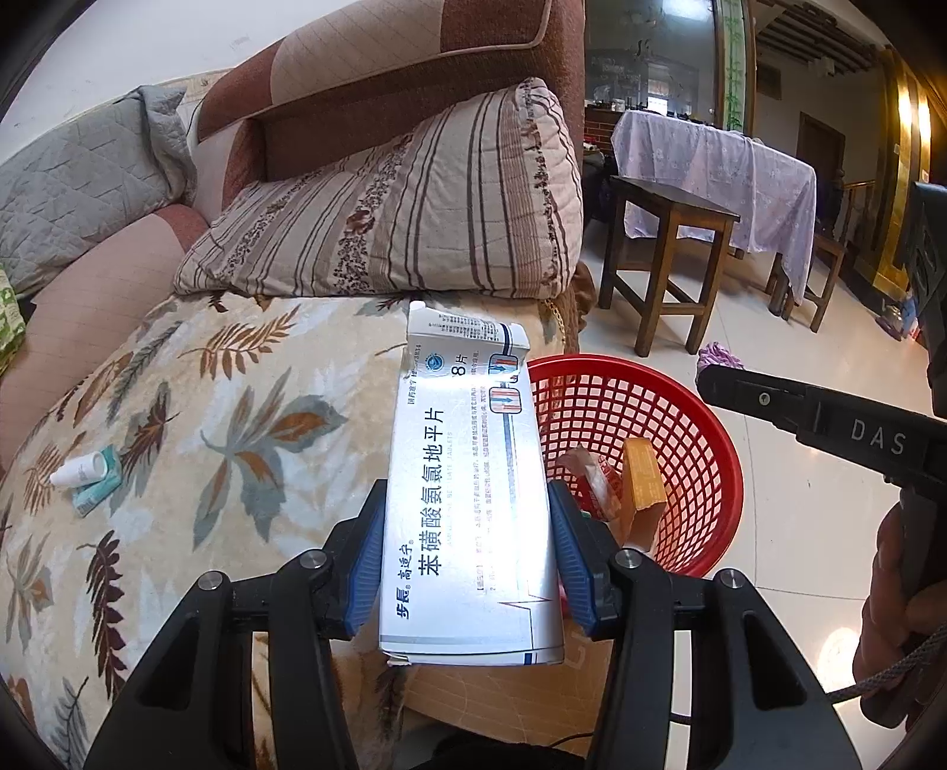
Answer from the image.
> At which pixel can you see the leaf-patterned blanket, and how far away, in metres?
<237, 427>, 0.28 meters
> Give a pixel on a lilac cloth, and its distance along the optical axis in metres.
<728, 160>, 0.99 meters
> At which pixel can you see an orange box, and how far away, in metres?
<643, 474>, 0.26 meters
